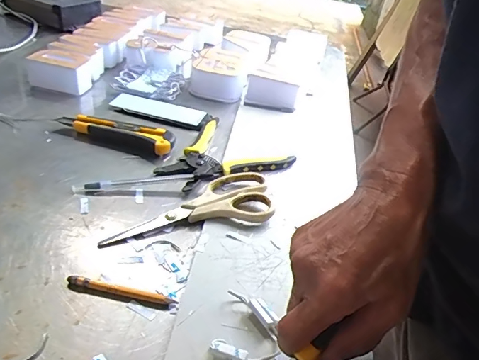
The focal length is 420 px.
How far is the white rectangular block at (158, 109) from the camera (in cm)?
61.3
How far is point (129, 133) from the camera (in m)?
0.517
